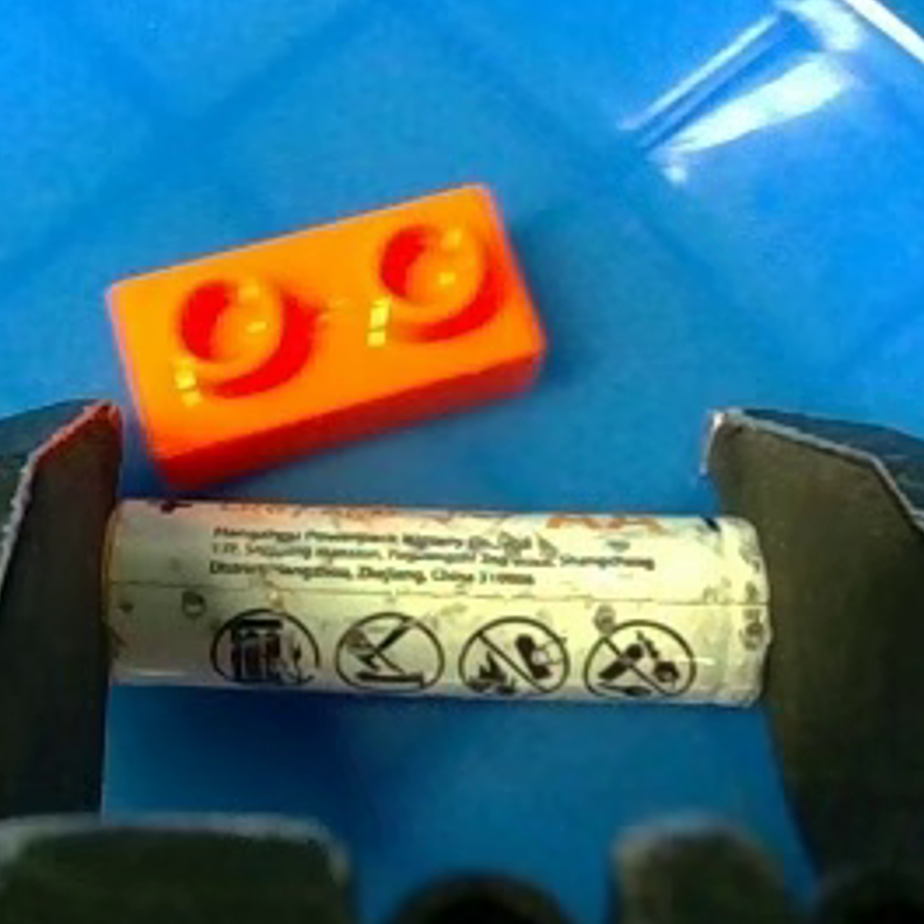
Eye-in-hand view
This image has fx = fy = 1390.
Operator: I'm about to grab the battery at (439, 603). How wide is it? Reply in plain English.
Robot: Width-wise, the battery at (439, 603) comes in at 0.6 inches.
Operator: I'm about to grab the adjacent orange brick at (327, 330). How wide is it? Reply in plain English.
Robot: Width-wise, the adjacent orange brick at (327, 330) comes in at 0.7 inches.
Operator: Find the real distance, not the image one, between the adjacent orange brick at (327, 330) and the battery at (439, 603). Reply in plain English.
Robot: The adjacent orange brick at (327, 330) and the battery at (439, 603) are 0.9 inches apart.
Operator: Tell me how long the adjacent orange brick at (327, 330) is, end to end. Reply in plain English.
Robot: Judging from the image, the adjacent orange brick at (327, 330) is about 1.3 inches long.
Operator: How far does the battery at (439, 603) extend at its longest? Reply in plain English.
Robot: Measured along its longest side, the battery at (439, 603) is about 2.0 inches.
